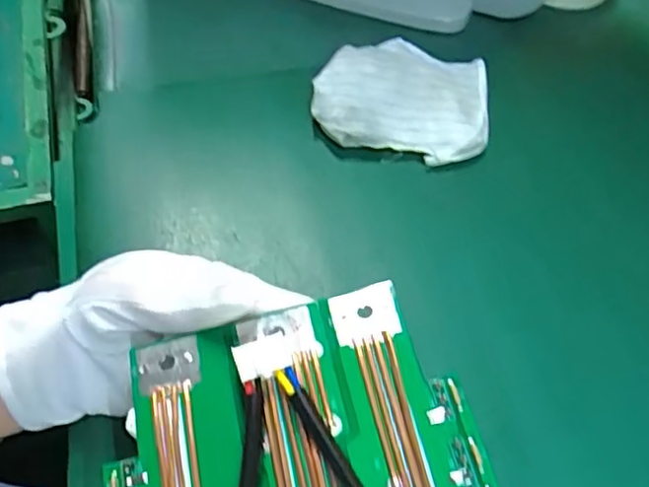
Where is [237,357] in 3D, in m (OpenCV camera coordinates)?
(-0.034, 0.044, 0.239)

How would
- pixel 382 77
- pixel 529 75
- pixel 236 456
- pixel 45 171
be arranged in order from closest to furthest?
1. pixel 236 456
2. pixel 382 77
3. pixel 529 75
4. pixel 45 171

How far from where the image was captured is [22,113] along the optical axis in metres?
0.581

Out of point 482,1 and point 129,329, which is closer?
point 129,329

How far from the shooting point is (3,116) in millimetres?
578

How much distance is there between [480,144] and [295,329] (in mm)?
236

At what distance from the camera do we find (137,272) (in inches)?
10.87

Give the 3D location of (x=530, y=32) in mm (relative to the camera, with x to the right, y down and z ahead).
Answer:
(171, -176, 515)

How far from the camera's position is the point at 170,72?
47.7cm

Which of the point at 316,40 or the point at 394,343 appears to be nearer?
the point at 394,343

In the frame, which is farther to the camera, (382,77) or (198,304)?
(382,77)

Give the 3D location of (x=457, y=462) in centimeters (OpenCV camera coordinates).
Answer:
(4.8, 7.9, 22.4)

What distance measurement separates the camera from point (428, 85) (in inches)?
17.23

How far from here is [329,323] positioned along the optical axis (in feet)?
0.833

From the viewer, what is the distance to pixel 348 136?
1.374ft

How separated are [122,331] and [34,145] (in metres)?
0.369

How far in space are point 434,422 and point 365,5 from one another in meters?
0.398

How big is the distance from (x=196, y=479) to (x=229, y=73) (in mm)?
331

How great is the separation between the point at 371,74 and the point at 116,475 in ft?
1.013

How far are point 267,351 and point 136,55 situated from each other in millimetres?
331

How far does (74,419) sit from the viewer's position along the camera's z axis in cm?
31.6

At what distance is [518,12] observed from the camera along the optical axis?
51.4 cm

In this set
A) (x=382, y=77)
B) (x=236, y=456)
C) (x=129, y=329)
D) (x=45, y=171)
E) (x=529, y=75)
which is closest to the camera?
(x=236, y=456)
